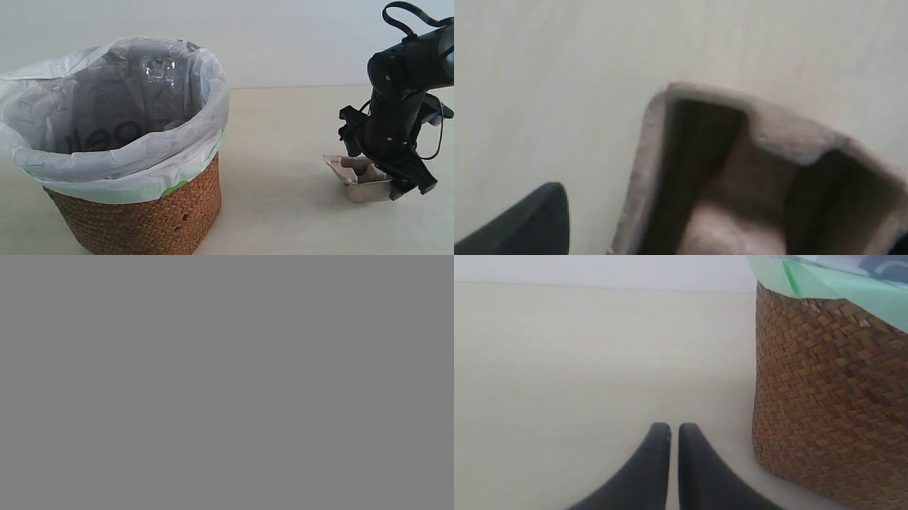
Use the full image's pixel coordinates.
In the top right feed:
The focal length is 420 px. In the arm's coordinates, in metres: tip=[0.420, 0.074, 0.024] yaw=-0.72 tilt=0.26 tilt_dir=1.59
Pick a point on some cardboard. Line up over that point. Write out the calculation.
Cardboard: at (734, 194)
Going straight down, the gripper lands at: (713, 210)
Offset right in the picture ≈ 0.006 m
Offset up in the picture ≈ 0.005 m
Picture right, in the arm's axes = (cos(yaw), sin(yaw)) = (cos(-0.72), sin(-0.72)) = (0.752, -0.659)
Picture up, in the arm's axes = (-sin(yaw), cos(yaw)) = (0.659, 0.752)
Move = offset right × picture right + offset up × picture up = 0.006 × (0.752, -0.659) + 0.005 × (0.659, 0.752) = (0.008, 0.000) m
Goal = tip + move = (0.420, 0.074) + (0.008, 0.000) = (0.428, 0.074) m
Distance to move = √(0.008² + 0.000²) = 0.008 m
Lined up before the move (within 0.02 m)? 0.008 < 0.02, so yes
